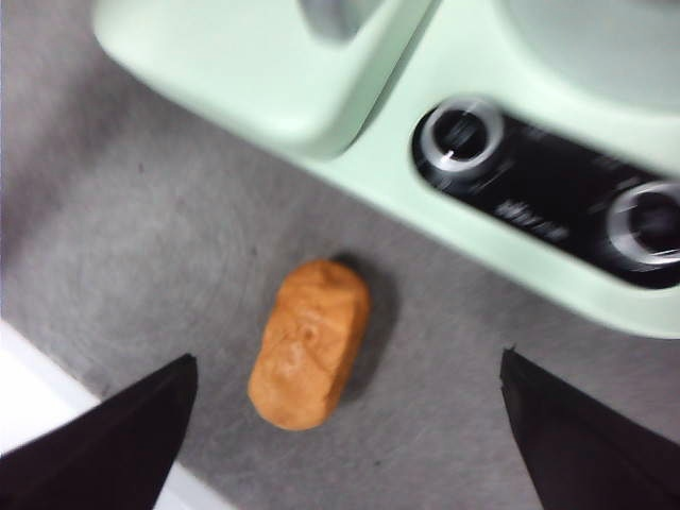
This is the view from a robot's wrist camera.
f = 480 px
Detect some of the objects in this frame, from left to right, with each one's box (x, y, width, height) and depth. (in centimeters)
- light green toy stove: [95, 0, 585, 338]; 22.1 cm
- orange toy bread: [248, 260, 122, 170]; 24.8 cm

